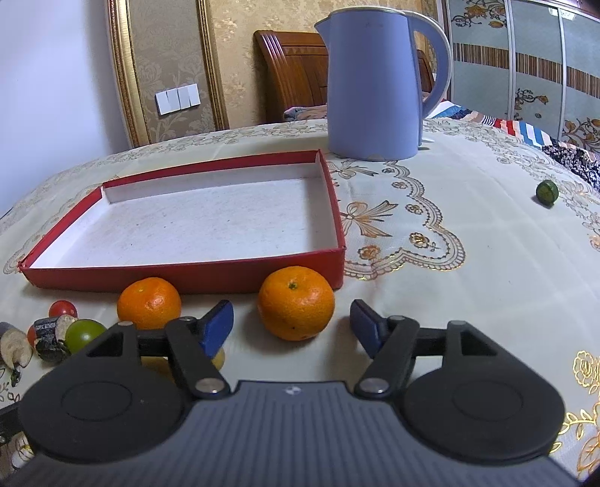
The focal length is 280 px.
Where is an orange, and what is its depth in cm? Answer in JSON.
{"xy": [296, 308], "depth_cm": 14.1}
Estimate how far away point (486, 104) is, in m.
2.44
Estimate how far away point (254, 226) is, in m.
0.26
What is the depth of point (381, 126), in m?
0.36
